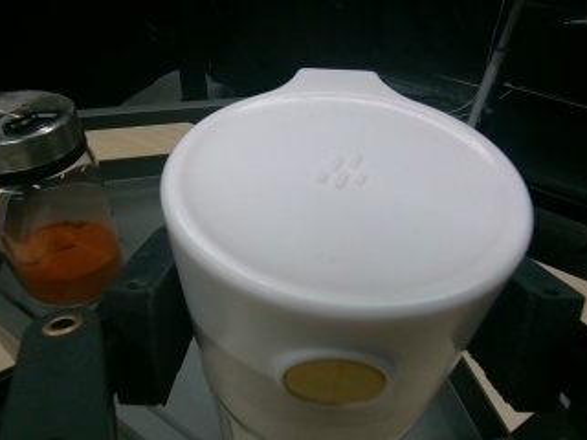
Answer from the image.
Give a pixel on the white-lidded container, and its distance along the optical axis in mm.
column 343, row 237, 60 mm
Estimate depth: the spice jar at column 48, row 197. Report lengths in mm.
The range from the camera to the spice jar at column 48, row 197 is 156 mm.
